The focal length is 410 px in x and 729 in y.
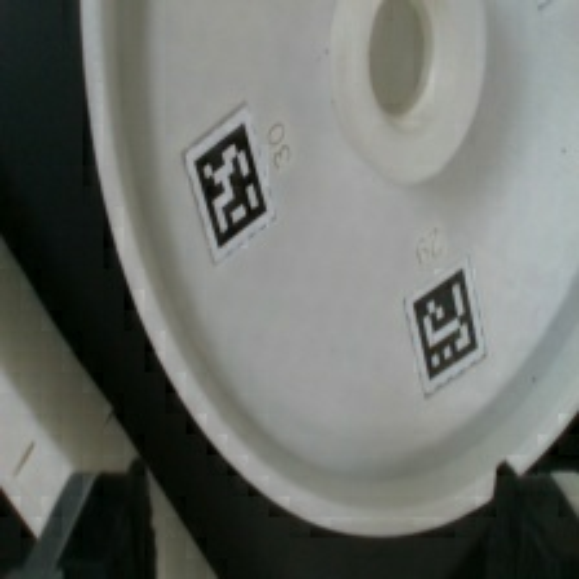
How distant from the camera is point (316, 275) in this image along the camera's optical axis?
153mm

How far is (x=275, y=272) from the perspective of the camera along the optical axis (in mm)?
153

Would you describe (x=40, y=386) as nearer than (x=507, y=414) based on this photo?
Yes

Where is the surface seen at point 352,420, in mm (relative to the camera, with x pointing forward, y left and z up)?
(161, -23, -30)

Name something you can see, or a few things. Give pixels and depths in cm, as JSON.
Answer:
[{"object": "disc", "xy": [285, 285], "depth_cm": 15.4}]

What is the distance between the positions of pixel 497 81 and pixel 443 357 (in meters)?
0.060

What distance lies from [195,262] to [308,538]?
8.0 centimetres

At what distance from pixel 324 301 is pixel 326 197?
0.022 m

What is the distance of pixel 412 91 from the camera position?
5.68 inches

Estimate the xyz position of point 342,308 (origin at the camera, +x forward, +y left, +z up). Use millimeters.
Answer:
(155, -19, -5)

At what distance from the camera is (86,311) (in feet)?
0.509

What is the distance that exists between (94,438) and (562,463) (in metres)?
0.182

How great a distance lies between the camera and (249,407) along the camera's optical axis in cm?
15.9

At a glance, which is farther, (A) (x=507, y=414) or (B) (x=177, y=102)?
(A) (x=507, y=414)

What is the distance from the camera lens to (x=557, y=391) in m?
0.161

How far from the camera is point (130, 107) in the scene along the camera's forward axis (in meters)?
0.137

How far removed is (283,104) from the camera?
14.4 cm

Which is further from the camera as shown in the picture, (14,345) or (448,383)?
(448,383)
